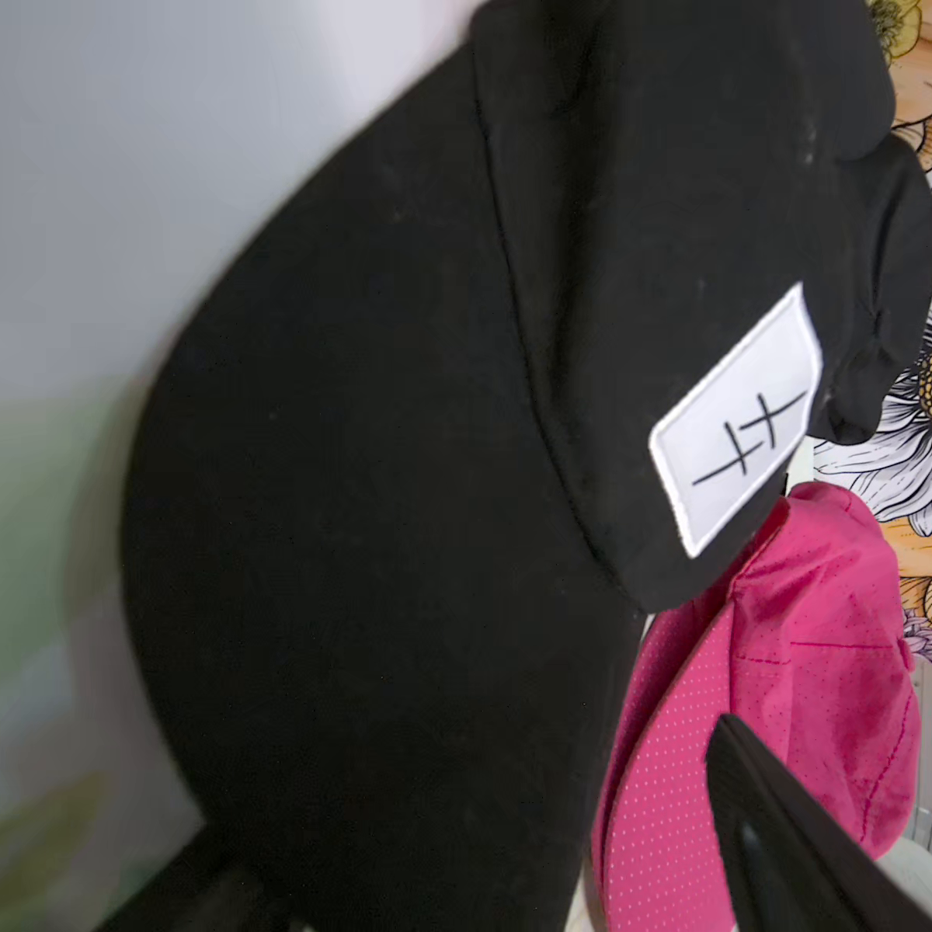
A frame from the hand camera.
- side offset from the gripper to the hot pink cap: 4.1 inches right
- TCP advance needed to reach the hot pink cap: 3.6 inches
